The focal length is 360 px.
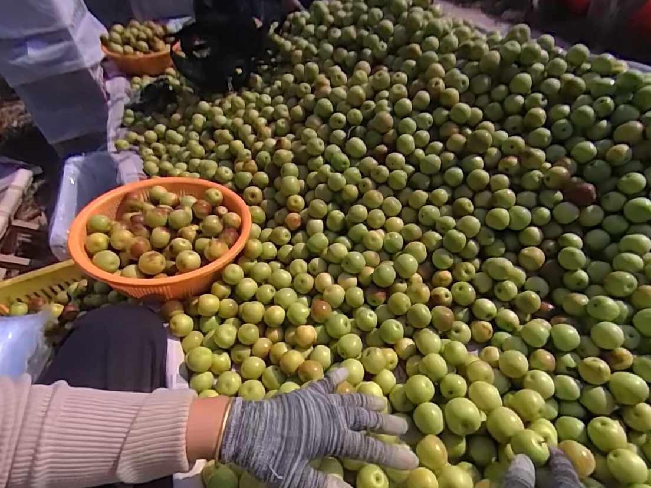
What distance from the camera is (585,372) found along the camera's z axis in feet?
1.433

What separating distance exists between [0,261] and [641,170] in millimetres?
1633

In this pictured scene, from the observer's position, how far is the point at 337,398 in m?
0.371

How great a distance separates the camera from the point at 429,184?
25.11 inches

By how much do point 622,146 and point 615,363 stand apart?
315mm

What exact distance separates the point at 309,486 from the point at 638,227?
1.797ft

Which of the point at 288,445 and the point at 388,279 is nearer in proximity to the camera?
the point at 288,445

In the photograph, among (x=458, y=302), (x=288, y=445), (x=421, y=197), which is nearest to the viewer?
(x=288, y=445)

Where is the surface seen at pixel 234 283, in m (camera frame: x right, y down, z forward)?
(-0.144, 0.063, 0.567)

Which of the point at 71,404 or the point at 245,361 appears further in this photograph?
the point at 245,361

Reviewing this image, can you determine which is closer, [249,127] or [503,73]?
[503,73]

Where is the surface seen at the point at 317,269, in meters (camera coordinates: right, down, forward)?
(-0.013, 0.041, 0.589)

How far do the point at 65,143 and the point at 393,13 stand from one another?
1.776m

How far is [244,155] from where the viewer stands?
2.501 ft

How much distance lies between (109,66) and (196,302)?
1.508 m

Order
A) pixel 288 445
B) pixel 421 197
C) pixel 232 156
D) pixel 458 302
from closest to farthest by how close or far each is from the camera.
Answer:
1. pixel 288 445
2. pixel 458 302
3. pixel 421 197
4. pixel 232 156

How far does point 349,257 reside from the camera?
0.559 m

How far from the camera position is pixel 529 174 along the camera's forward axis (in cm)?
57.7

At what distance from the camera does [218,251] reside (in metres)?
0.560

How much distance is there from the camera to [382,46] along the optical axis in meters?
0.719

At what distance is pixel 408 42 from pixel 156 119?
2.589 feet

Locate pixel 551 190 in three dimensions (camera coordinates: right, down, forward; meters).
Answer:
(0.352, -0.083, 0.559)

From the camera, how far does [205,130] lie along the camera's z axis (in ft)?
2.951
